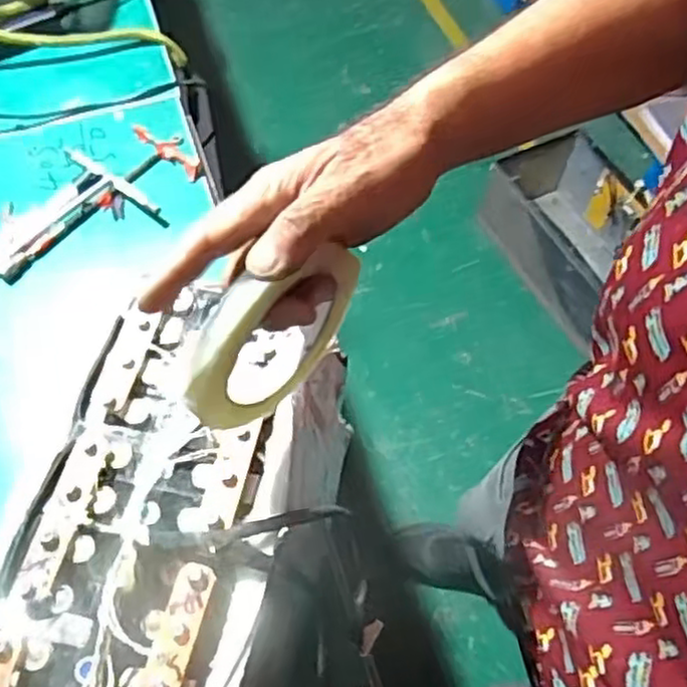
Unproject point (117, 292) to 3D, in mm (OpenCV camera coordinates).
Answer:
(-254, -57, 810)

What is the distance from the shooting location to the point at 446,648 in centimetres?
130.0

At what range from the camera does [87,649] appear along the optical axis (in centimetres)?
41.7

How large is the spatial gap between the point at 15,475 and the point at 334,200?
0.536m

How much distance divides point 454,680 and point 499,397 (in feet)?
1.939

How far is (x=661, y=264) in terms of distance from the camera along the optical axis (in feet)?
0.932

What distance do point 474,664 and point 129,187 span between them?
0.993 meters

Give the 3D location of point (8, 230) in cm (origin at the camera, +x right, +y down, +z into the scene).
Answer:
(-38.8, -13.1, 83.6)

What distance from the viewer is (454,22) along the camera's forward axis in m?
2.264

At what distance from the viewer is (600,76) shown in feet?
1.352

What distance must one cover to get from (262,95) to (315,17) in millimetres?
420

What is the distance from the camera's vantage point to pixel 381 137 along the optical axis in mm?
357

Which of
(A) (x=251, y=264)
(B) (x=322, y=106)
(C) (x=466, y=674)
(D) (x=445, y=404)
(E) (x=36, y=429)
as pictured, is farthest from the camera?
(B) (x=322, y=106)

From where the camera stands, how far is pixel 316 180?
34.6 cm

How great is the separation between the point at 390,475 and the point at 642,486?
121.3 cm

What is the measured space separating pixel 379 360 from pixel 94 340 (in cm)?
90.5

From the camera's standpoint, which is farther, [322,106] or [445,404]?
[322,106]

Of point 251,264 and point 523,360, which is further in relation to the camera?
point 523,360

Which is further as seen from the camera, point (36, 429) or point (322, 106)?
point (322, 106)

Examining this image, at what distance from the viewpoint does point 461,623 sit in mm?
1320

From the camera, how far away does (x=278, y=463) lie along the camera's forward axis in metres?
0.473

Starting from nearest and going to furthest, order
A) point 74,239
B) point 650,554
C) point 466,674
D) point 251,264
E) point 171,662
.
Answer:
point 650,554, point 251,264, point 171,662, point 74,239, point 466,674

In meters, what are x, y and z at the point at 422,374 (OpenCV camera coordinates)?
(0.177, 0.069, 1.625)
